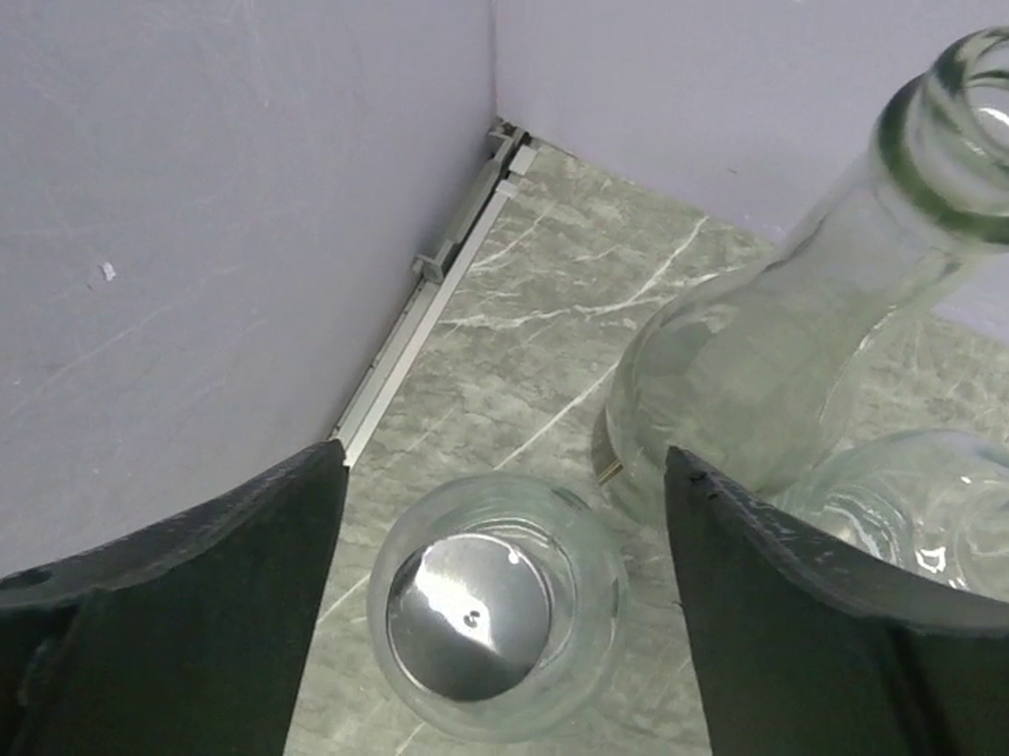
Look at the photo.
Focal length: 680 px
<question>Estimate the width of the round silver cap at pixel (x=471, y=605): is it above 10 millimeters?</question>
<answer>Yes.</answer>
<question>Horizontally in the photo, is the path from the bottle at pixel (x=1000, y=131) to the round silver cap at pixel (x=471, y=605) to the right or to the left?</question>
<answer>Left.</answer>
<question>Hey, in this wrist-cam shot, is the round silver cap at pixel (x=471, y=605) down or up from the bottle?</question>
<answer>Down.</answer>
